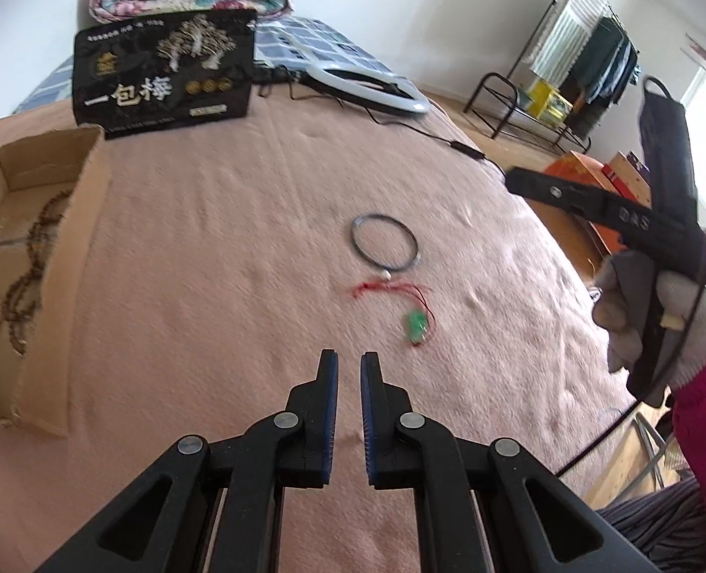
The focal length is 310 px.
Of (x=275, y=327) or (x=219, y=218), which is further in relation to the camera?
(x=219, y=218)

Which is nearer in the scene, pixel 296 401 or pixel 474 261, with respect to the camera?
pixel 296 401

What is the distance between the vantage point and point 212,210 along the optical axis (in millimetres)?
250

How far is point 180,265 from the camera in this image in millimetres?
211

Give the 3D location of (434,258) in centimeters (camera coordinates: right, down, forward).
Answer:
(8.3, -2.8, 30.4)

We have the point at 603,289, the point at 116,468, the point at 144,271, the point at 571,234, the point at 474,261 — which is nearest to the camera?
the point at 116,468

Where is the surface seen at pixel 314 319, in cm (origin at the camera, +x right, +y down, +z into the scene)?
(-2.8, 2.4, 22.5)

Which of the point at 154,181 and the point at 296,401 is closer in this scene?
the point at 296,401

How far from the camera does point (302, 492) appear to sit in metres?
0.157

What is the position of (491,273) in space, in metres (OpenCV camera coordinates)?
(0.157, -0.015, 0.326)

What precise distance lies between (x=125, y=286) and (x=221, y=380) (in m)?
0.105

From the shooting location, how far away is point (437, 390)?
225 mm

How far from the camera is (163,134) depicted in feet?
0.949

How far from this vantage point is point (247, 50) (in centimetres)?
28.3

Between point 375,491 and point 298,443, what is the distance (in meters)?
0.137

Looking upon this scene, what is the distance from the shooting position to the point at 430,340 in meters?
0.249

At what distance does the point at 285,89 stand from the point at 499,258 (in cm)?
42.7

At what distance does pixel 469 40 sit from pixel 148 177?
7.050 ft

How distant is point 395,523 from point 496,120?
2409mm

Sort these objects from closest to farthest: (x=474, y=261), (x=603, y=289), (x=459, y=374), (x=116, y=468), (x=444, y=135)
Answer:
(x=116, y=468)
(x=603, y=289)
(x=459, y=374)
(x=474, y=261)
(x=444, y=135)

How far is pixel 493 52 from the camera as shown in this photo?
5.040 feet

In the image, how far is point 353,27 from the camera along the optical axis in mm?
1234
